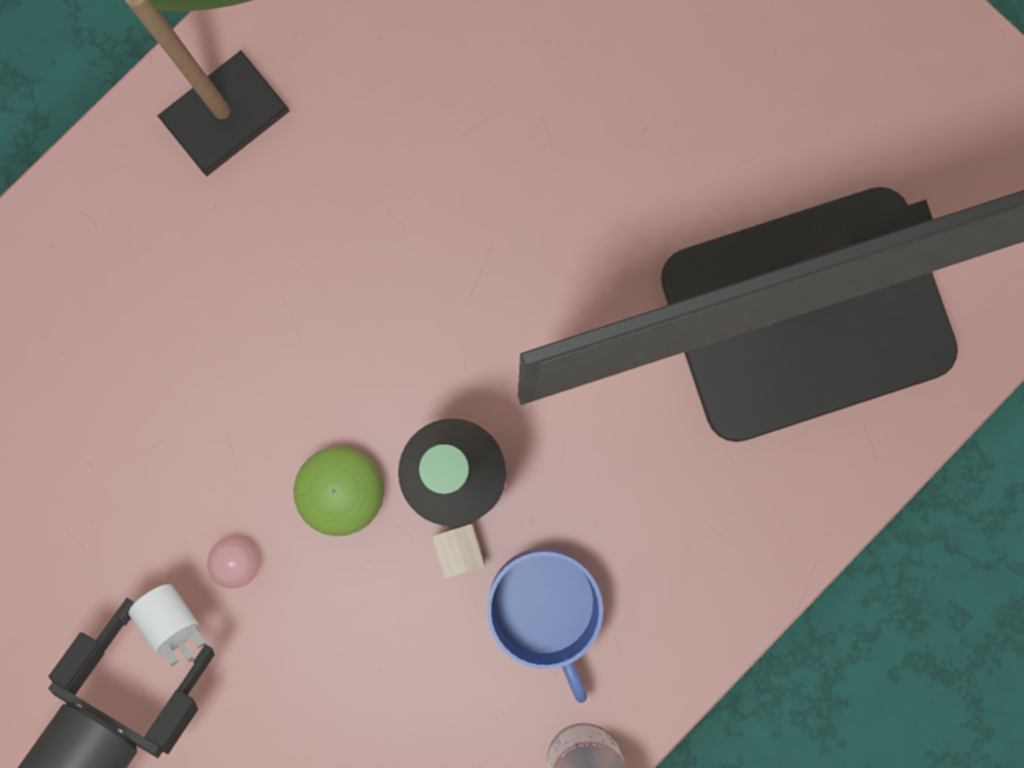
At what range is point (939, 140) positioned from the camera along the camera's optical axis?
1.166 meters

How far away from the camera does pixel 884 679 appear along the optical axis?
2.014m

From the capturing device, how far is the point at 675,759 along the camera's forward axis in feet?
6.577

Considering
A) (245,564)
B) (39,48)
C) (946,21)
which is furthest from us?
(39,48)

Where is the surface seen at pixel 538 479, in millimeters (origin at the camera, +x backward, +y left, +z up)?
(-1142, -22, -80)

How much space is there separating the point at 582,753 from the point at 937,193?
557 mm

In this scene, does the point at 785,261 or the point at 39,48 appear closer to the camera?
the point at 785,261

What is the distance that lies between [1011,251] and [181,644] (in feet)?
2.456

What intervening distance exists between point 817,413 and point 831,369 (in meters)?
0.039

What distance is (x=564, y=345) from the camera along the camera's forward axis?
0.737 metres

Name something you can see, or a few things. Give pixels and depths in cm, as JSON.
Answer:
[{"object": "ball", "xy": [233, 562], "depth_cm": 109.4}, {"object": "mug", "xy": [545, 612], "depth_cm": 112.9}]

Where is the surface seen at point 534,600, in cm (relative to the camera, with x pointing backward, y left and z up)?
(-113.0, -1.9, -17.9)

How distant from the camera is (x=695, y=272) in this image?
1146 mm

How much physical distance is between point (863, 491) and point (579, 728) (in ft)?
1.009

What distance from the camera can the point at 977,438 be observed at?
204.3cm

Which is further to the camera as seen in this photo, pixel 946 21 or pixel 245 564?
pixel 946 21

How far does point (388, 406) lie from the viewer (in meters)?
1.147

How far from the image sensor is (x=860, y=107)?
1168mm
